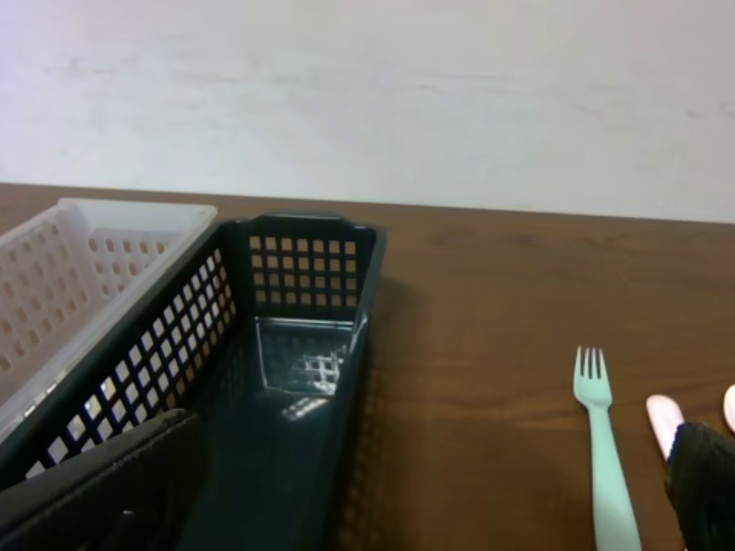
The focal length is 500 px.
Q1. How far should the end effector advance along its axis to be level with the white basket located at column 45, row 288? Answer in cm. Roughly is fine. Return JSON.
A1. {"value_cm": 23}

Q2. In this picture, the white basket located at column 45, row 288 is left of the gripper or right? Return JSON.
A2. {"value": "left"}

